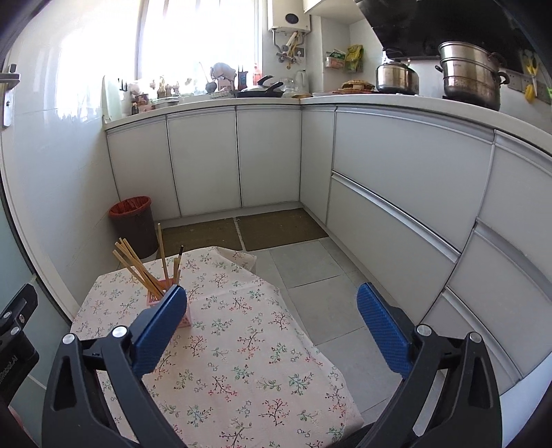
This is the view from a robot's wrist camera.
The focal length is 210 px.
1. From this vantage point, how far off is the spot at pixel x=151, y=171 (cm)?
109.6 cm
2. In this picture, how far from the camera is the spot at pixel x=118, y=154 (cm)?
97.0 cm
3. Distance of the spot at pixel x=282, y=105 from the lens (cm)?
112.3 cm
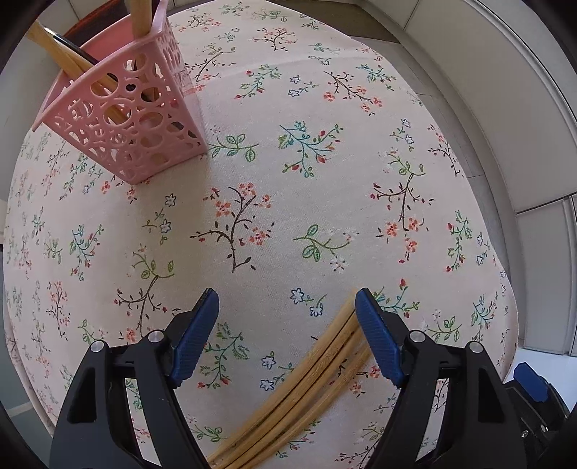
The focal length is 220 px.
4. From this vantage point, how far off is the spot at pixel x=300, y=384 (cm)?
11.8 cm
5. In this picture, how far from the camera is the spot at pixel x=243, y=209 (cm)?
13.9 cm
6. Distance of the spot at pixel x=340, y=311 from the lens (cm)?
13.2 cm
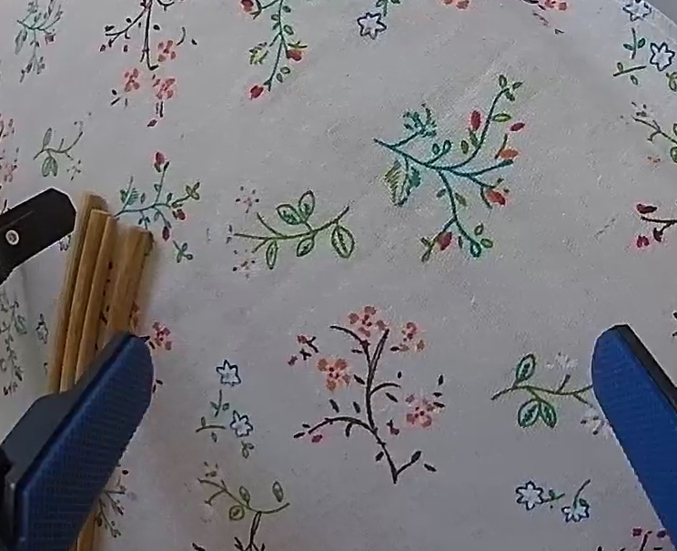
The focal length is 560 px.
7. From this vantage point, how far off is the spot at pixel x=631, y=238 (cm)?
14.2 cm
8. In this picture, how far from the camera is the spot at pixel x=142, y=86 (cm)?
20.7 cm
9. Distance of the spot at pixel x=578, y=225 from the lens (cm)?
14.8 cm
